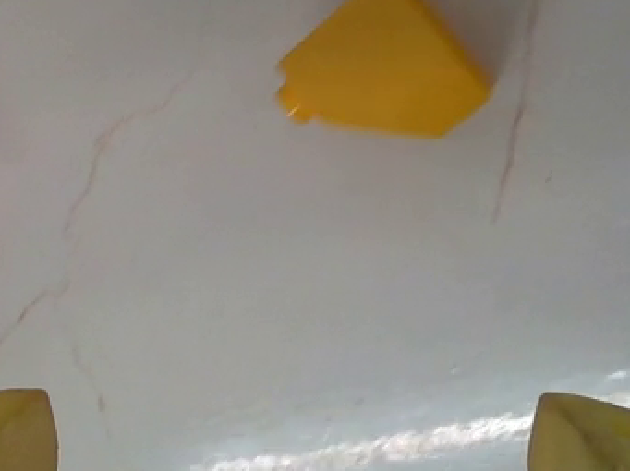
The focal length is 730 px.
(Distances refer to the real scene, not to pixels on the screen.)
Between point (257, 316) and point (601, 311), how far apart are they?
3.26 inches

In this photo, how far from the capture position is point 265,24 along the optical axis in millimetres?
171

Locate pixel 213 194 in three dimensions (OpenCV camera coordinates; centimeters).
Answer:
(-2.6, -1.1, 18.6)

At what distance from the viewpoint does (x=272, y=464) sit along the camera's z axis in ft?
0.661

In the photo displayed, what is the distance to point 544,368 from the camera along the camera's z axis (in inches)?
6.92

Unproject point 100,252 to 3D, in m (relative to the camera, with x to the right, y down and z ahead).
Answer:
(-0.059, 0.004, 0.199)

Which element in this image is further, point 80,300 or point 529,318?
point 80,300

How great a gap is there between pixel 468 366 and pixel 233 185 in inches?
2.86

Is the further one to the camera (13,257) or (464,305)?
(13,257)

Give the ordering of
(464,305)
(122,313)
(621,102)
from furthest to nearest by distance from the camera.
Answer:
(122,313) > (464,305) > (621,102)

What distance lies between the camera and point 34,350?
21.3 cm

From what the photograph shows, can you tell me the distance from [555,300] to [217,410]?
0.093 m

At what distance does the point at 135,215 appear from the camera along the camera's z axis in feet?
0.633

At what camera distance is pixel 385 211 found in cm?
17.6

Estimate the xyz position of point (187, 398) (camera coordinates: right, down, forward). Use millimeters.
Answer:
(-35, 44, 203)

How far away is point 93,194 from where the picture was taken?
19.5 cm

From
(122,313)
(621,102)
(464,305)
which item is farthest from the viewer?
(122,313)

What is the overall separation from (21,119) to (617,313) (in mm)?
159

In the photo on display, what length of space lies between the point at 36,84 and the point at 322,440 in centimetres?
12.2

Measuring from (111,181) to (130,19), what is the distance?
0.043 m

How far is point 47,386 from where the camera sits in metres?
0.215

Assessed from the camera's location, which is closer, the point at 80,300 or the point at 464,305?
the point at 464,305

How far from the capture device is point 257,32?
17.2 centimetres
